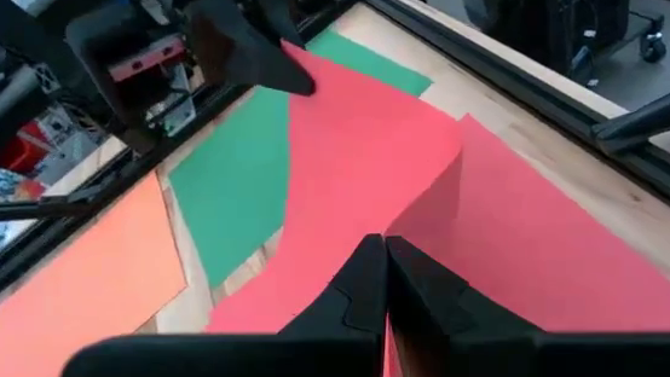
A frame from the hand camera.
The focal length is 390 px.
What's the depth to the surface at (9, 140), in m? 0.837 m
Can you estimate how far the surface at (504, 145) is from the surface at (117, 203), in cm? 53.3 cm
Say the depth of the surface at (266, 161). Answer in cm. 46.7 cm
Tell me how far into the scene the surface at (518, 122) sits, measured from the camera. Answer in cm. 32.4 cm
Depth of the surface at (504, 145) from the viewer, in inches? 12.5 in
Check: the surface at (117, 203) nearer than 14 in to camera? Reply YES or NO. NO
